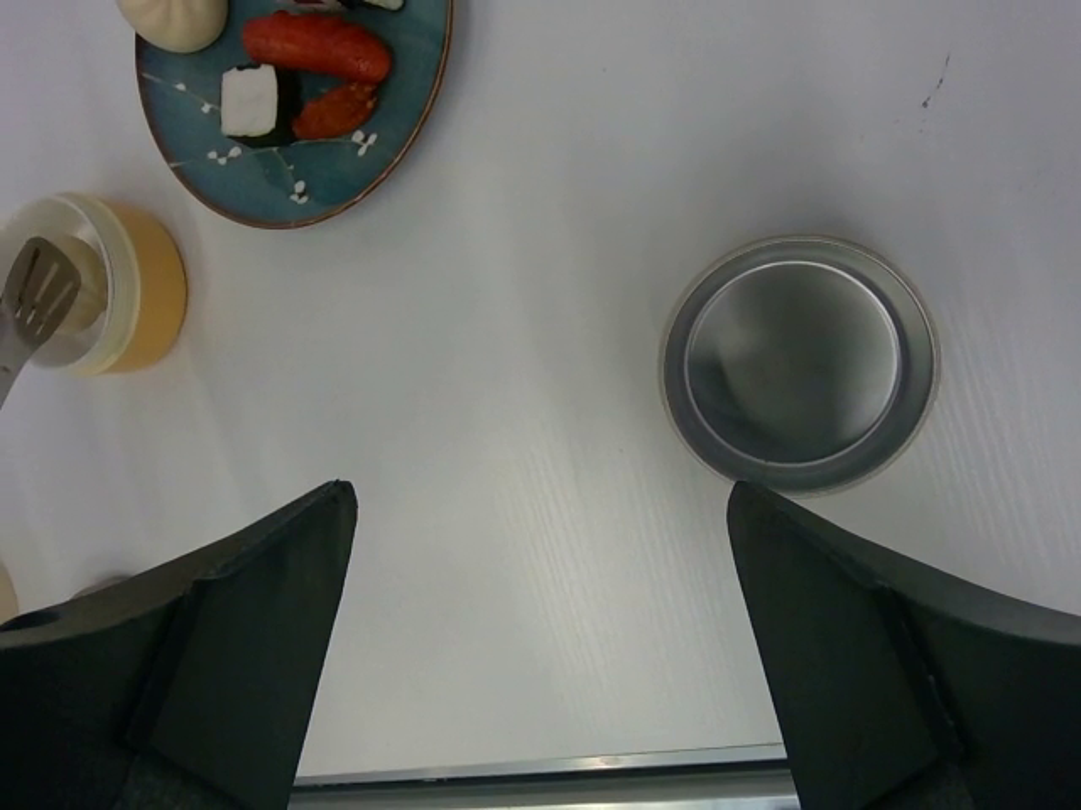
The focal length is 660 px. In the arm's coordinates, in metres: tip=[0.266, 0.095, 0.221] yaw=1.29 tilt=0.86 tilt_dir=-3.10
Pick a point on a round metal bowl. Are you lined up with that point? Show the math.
Round metal bowl: pixel (801, 353)
Spot straight below the gripper: (678, 424)
Gap right in the image ≈ 0.057 m
Gap up in the image ≈ 0.035 m
Image right, in the arm's axes = (cos(yaw), sin(yaw)) = (cos(1.29), sin(1.29)) = (0.277, 0.961)
Image up, in the arm's axes = (-sin(yaw), cos(yaw)) = (-0.961, 0.277)
Move = gap right · image right + gap up · image up = 0.057 · (0.277, 0.961) + 0.035 · (-0.961, 0.277) = (-0.018, 0.064) m
New position = tip + move = (0.266, 0.095) + (-0.018, 0.064) = (0.248, 0.159) m
Length of the move = √((-0.018)² + 0.064²) = 0.066 m
Lined up (within 0.02 m)? 0.066 ≥ 0.02, so no
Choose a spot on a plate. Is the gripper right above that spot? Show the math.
Plate: pixel (298, 184)
Spot straight below the gripper: (678, 424)
Gap right in the image ≈ -0.220 m
Gap up in the image ≈ 0.137 m
Image right, in the arm's axes = (cos(yaw), sin(yaw)) = (cos(1.29), sin(1.29)) = (0.277, 0.961)
Image up, in the arm's axes = (-sin(yaw), cos(yaw)) = (-0.961, 0.277)
Move = gap right · image right + gap up · image up = -0.220 · (0.277, 0.961) + 0.137 · (-0.961, 0.277) = (-0.193, -0.173) m
New position = tip + move = (0.266, 0.095) + (-0.193, -0.173) = (0.073, -0.078) m
Length of the move = √((-0.193)² + (-0.173)²) = 0.259 m
Lined up (within 0.02 m)? 0.259 ≥ 0.02, so no
